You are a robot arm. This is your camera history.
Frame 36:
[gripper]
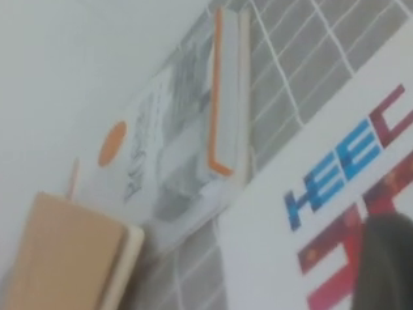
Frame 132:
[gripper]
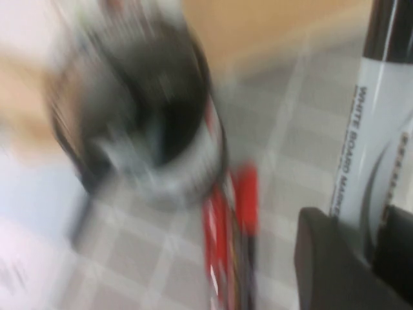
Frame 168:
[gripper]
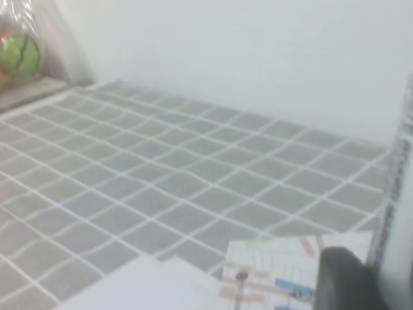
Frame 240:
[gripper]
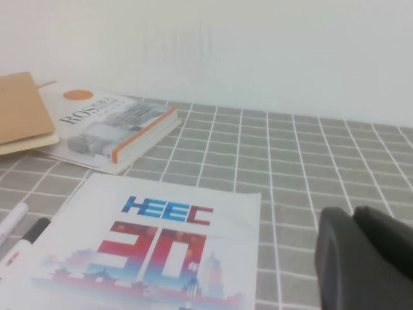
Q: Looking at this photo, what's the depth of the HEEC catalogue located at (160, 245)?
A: 15.4 inches
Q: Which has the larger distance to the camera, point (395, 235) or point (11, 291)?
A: point (11, 291)
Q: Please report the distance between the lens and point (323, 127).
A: 28.2 inches
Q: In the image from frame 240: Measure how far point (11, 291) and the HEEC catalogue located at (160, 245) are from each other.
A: 5.3 inches
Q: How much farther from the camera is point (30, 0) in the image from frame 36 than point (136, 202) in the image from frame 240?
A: 12.3 inches
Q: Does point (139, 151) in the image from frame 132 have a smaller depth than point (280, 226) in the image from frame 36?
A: yes
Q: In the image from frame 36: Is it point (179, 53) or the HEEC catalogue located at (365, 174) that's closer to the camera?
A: the HEEC catalogue located at (365, 174)
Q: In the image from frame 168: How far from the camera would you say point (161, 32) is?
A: 30.4 inches
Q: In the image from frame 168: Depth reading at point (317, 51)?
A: 23.5 inches
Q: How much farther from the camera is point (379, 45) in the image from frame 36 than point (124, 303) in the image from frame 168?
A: 4.2 inches
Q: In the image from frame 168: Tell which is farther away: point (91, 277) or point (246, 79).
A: point (246, 79)
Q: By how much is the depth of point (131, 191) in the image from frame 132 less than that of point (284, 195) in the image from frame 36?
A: 7.0 inches
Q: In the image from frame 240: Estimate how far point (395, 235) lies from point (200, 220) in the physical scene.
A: 13.5 inches
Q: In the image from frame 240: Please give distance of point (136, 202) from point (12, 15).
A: 20.0 inches
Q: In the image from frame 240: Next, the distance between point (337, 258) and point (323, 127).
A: 25.9 inches
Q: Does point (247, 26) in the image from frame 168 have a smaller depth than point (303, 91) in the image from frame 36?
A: no
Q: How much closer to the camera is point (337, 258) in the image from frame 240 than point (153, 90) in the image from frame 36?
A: 26.7 inches
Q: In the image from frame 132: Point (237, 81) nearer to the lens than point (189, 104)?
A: no
